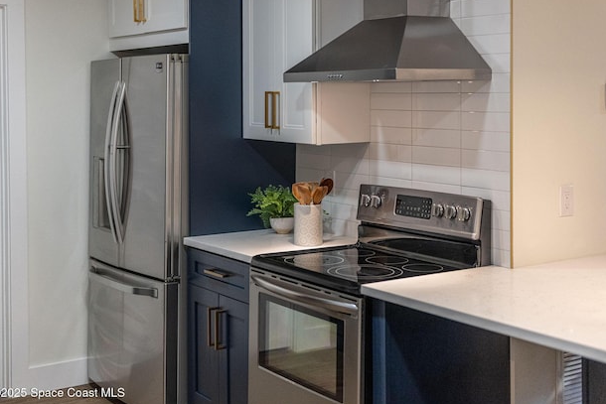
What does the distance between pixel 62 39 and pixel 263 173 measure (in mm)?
1248

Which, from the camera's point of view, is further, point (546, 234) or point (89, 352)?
point (89, 352)

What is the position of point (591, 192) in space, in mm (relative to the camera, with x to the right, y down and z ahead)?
(1113, -38, 3331)

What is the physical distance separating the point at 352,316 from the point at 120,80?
1.77 m

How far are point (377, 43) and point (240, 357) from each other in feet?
4.50

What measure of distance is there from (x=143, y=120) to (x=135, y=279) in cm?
73

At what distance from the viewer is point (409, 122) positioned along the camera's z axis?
137 inches

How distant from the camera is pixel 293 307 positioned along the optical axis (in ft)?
10.4

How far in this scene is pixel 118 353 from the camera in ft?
13.6

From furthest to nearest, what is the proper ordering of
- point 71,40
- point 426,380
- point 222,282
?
1. point 71,40
2. point 222,282
3. point 426,380

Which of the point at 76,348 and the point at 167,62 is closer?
the point at 167,62

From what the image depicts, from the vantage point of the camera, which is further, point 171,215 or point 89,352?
point 89,352

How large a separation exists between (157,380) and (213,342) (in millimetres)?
400

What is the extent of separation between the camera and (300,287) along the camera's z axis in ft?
10.2

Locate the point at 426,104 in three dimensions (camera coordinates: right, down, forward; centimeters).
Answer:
(49, -38, 340)

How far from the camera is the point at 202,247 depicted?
145 inches

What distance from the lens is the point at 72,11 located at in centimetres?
432

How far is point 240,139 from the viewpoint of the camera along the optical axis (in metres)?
3.94

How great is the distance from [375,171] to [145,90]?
3.52ft

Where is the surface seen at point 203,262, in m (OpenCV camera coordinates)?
(-0.43, 0.26, 3.71)

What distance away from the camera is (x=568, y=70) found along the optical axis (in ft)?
10.5

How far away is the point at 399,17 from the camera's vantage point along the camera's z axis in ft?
10.5

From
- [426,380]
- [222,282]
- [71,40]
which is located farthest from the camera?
[71,40]
